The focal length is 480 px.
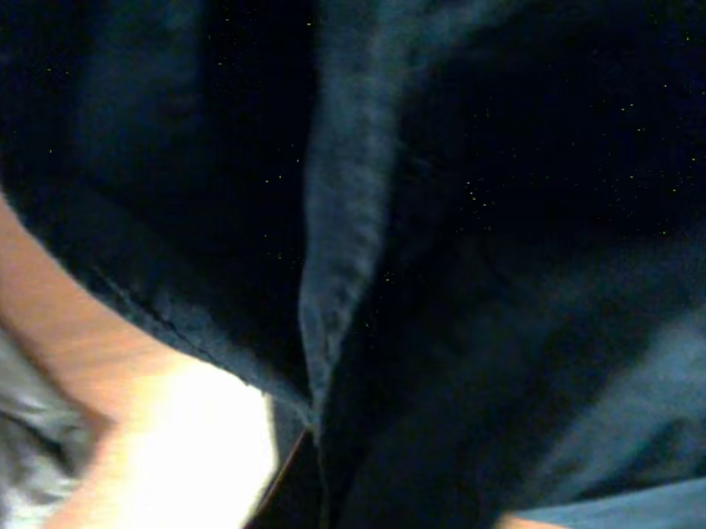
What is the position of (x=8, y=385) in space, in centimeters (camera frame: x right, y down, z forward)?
(-23.7, 8.3, 32.7)

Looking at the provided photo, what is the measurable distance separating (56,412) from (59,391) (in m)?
0.01

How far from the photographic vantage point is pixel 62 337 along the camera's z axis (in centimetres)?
31.9

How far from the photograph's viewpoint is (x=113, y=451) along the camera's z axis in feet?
1.15

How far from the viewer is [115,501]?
372mm

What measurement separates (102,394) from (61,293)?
0.08 meters

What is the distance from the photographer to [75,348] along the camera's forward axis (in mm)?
320

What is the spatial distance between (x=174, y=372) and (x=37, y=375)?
10.7 centimetres

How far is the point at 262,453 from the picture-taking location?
1.028 ft

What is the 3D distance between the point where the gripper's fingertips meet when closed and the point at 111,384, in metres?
0.29

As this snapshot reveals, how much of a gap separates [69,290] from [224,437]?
5.39 inches

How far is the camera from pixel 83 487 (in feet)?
1.23

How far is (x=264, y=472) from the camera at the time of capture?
1.046 feet

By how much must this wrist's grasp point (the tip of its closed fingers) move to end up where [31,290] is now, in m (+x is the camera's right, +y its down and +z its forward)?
(-0.209, -0.017, 0.215)

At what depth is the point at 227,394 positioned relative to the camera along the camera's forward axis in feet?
0.99

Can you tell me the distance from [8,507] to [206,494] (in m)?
0.14

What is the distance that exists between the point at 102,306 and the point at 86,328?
2.5 cm

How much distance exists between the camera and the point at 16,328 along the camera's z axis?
32.7cm

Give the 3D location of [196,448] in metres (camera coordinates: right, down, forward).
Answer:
(-0.108, 0.127, 0.327)

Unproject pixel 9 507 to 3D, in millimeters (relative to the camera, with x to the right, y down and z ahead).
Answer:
(-247, 175, 341)
